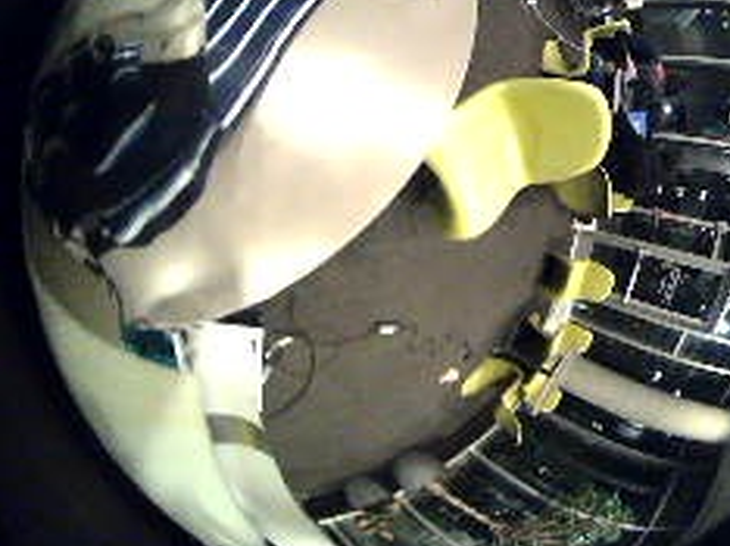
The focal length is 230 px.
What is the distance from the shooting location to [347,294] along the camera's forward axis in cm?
128.1

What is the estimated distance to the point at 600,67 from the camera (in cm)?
64.3

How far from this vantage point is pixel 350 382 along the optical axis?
157.4 cm

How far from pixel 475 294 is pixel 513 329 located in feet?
3.62

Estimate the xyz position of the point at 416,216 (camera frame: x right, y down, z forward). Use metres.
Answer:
(0.271, -0.296, 1.233)

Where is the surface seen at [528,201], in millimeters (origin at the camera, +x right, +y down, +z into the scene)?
(1397, -549, 1624)

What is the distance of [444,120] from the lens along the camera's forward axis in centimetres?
27.0

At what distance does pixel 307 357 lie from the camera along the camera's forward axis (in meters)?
1.35

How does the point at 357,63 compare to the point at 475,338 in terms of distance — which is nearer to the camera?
the point at 357,63

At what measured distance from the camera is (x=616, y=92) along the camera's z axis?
1.738 feet

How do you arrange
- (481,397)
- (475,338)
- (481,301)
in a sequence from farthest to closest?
(481,397) → (475,338) → (481,301)

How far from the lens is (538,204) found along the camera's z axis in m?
1.71

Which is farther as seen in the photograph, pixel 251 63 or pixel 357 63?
pixel 357 63

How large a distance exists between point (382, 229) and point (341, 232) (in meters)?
0.93

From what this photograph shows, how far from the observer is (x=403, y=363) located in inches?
67.37

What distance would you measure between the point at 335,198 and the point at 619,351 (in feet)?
22.45

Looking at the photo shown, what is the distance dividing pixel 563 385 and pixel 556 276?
172.9 cm

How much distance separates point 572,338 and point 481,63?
310.2cm

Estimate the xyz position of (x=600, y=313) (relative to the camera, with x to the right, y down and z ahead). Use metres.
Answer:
(4.881, 1.405, 3.625)

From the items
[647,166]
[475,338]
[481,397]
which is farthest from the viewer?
[481,397]

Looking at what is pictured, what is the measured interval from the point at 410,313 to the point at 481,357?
129.3 centimetres

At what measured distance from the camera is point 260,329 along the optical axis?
0.37 meters
